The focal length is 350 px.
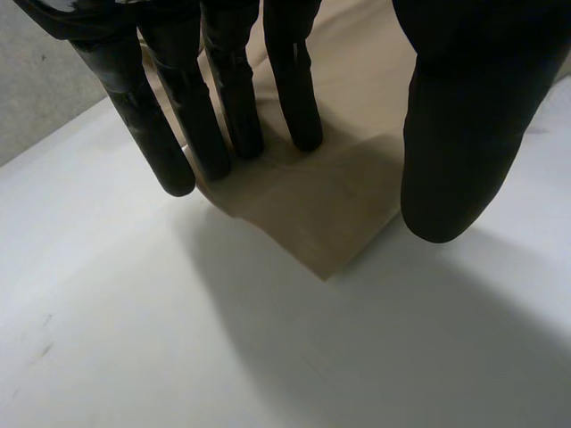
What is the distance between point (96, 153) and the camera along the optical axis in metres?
0.514

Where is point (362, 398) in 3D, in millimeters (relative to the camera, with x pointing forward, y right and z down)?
(231, 51, 121)

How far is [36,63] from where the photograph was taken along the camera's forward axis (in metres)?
0.581

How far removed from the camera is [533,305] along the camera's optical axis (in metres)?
0.235

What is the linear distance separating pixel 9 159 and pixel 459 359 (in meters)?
0.747

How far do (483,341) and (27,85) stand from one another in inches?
29.06

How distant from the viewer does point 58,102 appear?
0.618m

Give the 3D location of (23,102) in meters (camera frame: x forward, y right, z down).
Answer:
(0.594, -0.450, -0.197)

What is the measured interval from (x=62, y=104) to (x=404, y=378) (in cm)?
69.2

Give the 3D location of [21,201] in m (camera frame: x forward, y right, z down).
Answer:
(0.505, -0.385, -0.023)

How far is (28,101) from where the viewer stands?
1.958 ft

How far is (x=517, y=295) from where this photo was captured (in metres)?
0.241

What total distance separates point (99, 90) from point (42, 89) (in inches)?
3.47

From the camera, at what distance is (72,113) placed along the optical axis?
633 millimetres

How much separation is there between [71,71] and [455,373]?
2.343ft

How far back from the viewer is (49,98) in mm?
609

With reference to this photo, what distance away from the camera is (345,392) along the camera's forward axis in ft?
0.776
